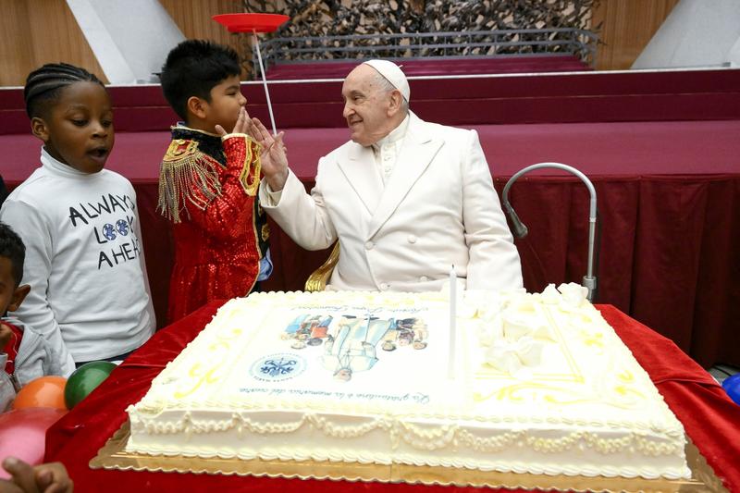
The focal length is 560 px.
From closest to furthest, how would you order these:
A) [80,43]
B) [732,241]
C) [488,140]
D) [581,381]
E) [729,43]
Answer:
[581,381] < [732,241] < [488,140] < [729,43] < [80,43]

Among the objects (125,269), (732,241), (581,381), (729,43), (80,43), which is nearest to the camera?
(581,381)

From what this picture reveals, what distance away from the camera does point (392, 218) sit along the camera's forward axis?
185 cm

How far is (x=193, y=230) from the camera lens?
1.86 metres

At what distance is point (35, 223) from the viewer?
156cm

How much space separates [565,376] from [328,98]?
110 inches

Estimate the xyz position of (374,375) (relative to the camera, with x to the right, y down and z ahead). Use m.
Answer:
(0.01, 0.24, 1.03)

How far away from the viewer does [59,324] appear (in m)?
1.66

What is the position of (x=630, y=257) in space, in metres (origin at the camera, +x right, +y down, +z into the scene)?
(1.14, 0.05, 2.45)

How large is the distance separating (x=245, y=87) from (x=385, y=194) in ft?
6.53

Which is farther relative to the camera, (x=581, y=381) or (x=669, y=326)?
(x=669, y=326)

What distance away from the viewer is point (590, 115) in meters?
3.41

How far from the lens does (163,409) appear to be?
3.20 feet

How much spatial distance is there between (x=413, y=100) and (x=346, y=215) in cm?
177

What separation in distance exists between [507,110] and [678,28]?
2.17 metres

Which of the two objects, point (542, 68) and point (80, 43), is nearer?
point (542, 68)

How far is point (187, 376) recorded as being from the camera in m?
1.08

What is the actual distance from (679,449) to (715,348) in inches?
78.5

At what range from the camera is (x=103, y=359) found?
5.57 feet

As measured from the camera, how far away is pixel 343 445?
0.94m

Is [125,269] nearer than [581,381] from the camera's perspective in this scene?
No

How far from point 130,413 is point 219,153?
1.06m

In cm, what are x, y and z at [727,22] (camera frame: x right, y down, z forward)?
(263, -165, 413)
